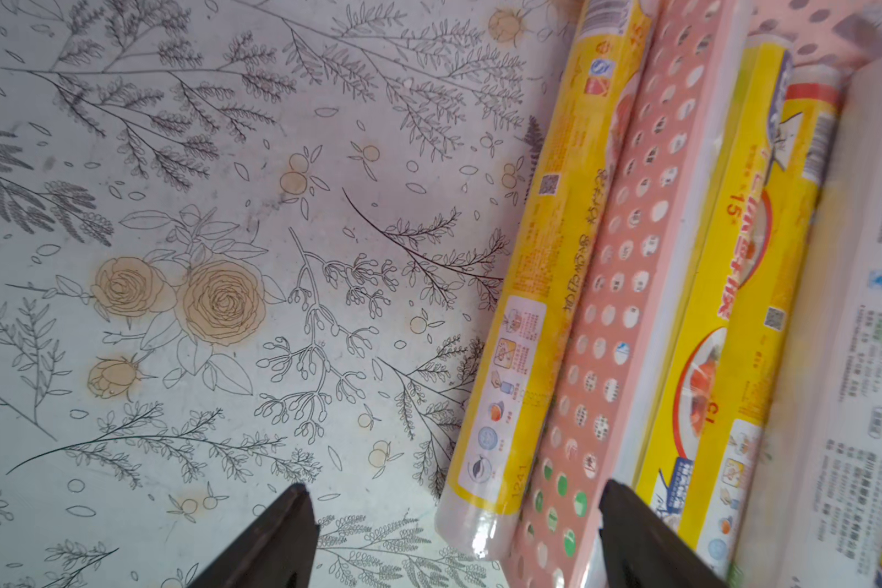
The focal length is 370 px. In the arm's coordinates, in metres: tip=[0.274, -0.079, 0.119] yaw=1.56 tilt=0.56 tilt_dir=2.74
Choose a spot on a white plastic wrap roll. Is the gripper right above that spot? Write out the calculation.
White plastic wrap roll: pixel (833, 445)
Where the gripper would land: (417, 392)
Gap right in the image: about 0.204 m
Gap up in the image: about -0.022 m
Image right, in the arm's axes = (cos(yaw), sin(yaw)) = (cos(1.56), sin(1.56)) = (0.011, 1.000)
Image up, in the arm's axes = (-sin(yaw), cos(yaw)) = (-1.000, 0.011)
Move = gap right * image right + gap up * image up = 0.204 * (0.011, 1.000) + (-0.022) * (-1.000, 0.011) = (0.024, 0.204) m
Goal = tip + move = (0.274, -0.079) + (0.024, 0.204) = (0.298, 0.125) m
Length of the move = sqrt(0.024^2 + 0.204^2) = 0.205 m
Lined up (within 0.02 m)? 0.205 >= 0.02, so no
